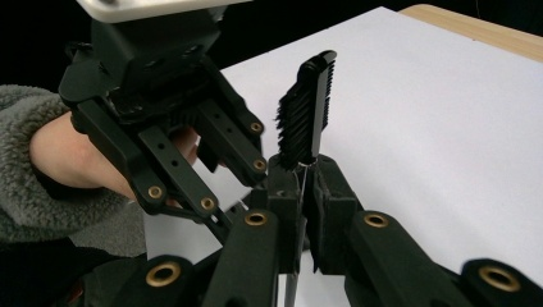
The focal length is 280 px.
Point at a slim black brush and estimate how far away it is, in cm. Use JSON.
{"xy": [307, 109], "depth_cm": 8.2}
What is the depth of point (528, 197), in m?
0.23
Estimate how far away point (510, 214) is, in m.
0.22
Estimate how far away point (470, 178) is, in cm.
24.8
